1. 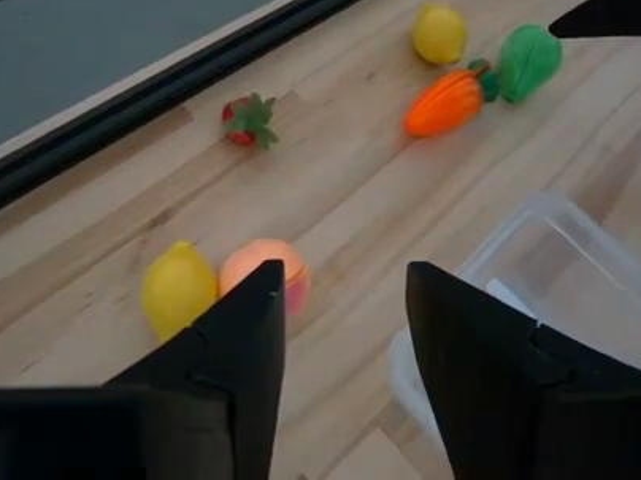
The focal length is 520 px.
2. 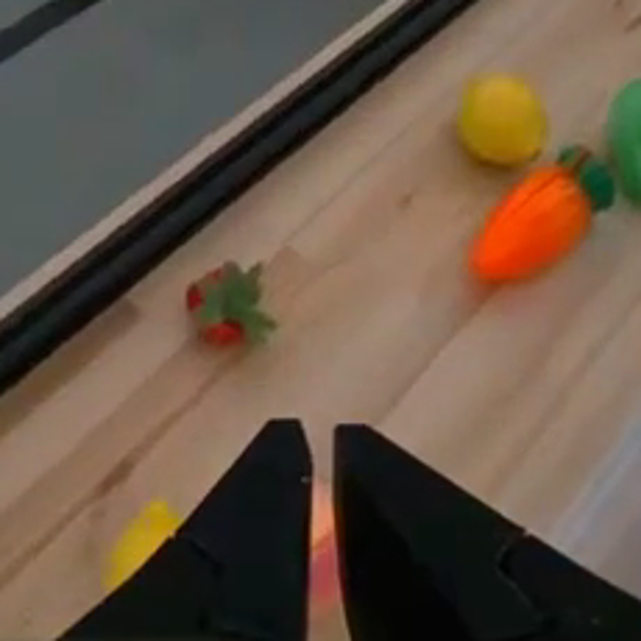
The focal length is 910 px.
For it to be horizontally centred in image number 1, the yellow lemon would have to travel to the right.
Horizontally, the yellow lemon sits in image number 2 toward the right.
